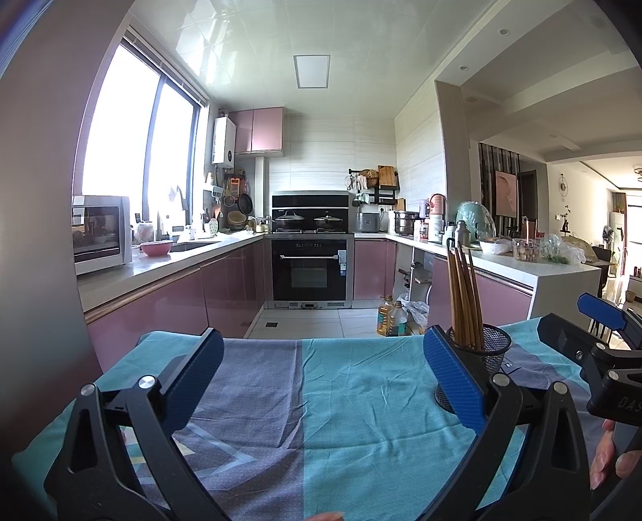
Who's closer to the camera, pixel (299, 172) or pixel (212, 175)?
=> Pixel (212, 175)
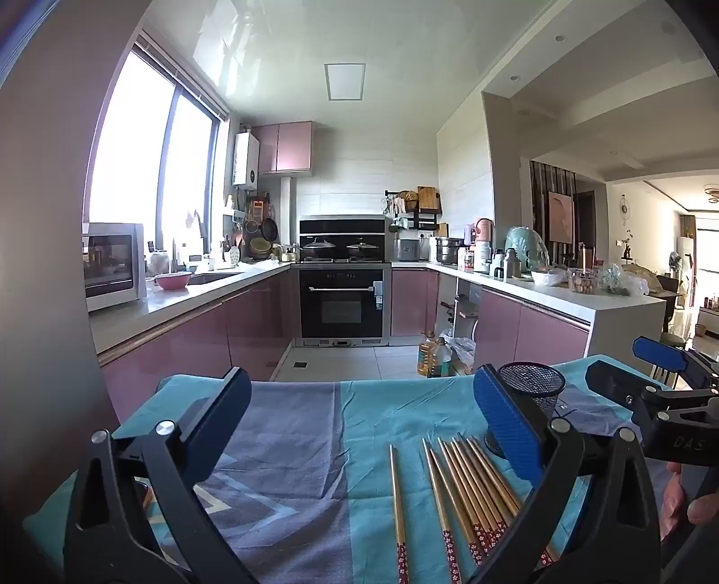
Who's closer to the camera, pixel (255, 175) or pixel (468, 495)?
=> Pixel (468, 495)
